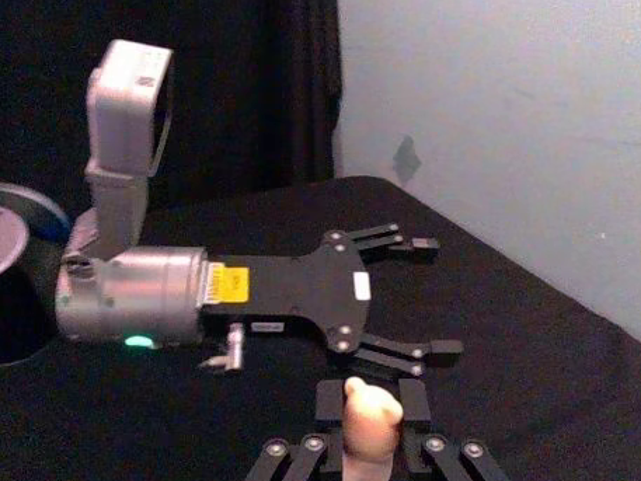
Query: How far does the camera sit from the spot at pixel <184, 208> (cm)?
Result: 76.2 centimeters
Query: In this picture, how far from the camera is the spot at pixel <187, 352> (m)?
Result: 0.483 meters
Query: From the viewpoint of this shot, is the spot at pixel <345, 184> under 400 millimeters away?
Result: no
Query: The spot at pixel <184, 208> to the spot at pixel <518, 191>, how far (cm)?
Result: 43.6 centimeters
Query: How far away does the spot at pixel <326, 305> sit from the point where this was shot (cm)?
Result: 31.9 centimeters
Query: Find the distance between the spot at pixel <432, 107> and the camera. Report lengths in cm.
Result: 69.5 centimeters
